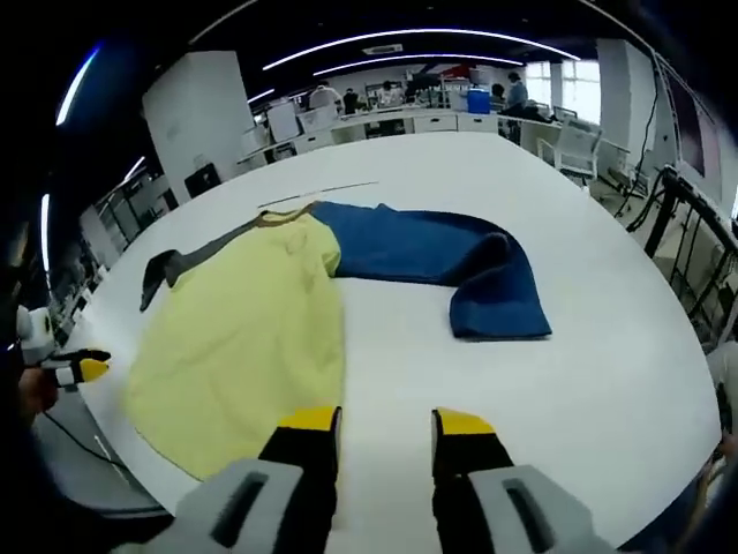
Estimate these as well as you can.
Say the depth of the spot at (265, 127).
About 190.5 centimeters
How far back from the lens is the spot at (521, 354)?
About 15.8 centimeters
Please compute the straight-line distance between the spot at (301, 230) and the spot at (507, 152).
About 61.0 centimeters
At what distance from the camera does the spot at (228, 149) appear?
About 203.2 centimeters
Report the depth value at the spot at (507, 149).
About 56.8 centimeters
